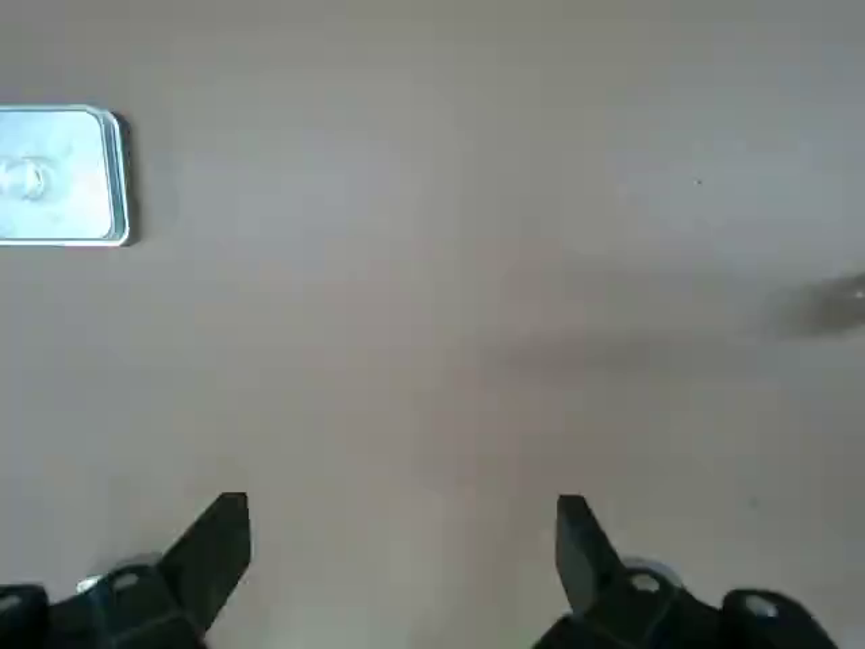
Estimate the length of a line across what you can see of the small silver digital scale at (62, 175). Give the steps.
Physical size ≈ 15.8 cm
Edges: (66, 106), (66, 245)
Apparent size = 245 − 106 = 139 px
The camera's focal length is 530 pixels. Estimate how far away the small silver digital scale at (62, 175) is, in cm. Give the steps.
Depth = focal length × physical size ÷ apparent size = 530 × 15.8 ÷ 139 = 60.2 cm
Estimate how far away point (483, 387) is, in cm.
64.6
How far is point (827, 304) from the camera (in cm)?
61.1
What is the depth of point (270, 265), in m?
0.63
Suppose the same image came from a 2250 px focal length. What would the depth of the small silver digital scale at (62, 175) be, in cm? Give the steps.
Depth = focal length × physical size ÷ apparent size = 2250 × 15.8 ÷ 139 = 255.8 cm
